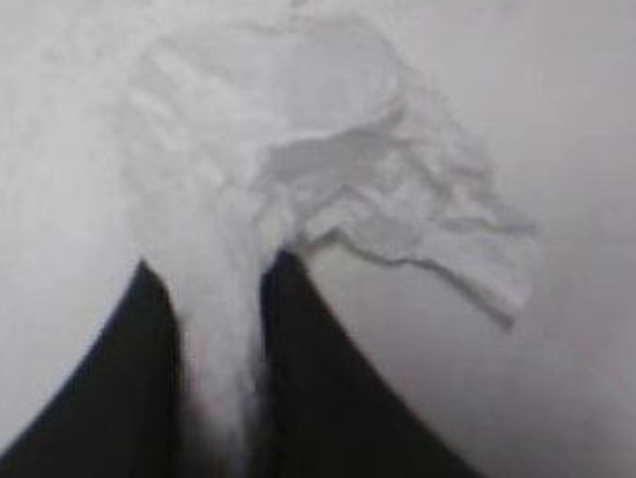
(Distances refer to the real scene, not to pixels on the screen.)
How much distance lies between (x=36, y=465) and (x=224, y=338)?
4.1 cm

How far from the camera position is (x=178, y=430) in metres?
0.114

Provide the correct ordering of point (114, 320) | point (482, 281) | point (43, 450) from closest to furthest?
point (43, 450)
point (114, 320)
point (482, 281)

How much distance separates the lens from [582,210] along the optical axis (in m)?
0.124

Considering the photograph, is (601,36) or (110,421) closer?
(110,421)

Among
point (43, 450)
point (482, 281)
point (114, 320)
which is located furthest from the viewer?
point (482, 281)

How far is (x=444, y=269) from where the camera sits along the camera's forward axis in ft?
0.401

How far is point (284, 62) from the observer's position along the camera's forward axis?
0.379 ft

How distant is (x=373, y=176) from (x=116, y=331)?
39mm

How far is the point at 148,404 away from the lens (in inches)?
3.42

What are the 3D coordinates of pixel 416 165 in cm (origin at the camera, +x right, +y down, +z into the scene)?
(1.3, -0.9, 11.9)

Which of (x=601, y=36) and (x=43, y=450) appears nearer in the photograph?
(x=43, y=450)

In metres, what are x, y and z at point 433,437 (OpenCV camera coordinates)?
(0.010, 0.017, 0.083)

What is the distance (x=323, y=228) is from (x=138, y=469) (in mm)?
49

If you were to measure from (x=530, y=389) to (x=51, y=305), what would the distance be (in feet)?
0.206

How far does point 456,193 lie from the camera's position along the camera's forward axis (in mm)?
120

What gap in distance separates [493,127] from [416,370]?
3.3 centimetres

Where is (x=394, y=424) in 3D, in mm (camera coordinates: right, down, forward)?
(7, 16, 84)

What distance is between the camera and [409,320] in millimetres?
122

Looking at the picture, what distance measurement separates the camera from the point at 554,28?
123mm

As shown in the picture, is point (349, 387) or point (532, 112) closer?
point (349, 387)

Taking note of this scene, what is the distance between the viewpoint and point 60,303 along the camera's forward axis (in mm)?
118
